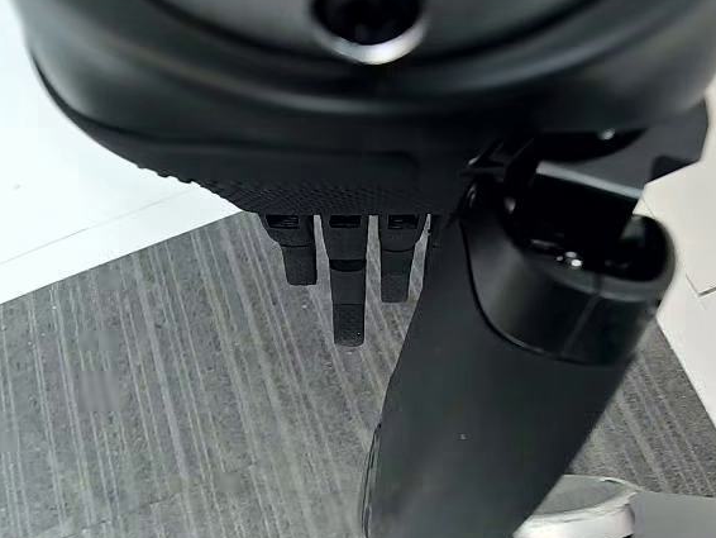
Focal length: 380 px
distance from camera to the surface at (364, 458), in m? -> 0.506 m
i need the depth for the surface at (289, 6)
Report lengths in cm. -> 4.5 cm
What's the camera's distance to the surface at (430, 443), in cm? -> 7.6 cm
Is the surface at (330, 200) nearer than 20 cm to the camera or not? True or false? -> True
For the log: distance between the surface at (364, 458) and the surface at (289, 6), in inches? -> 21.3 in
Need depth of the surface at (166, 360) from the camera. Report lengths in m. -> 0.578 m
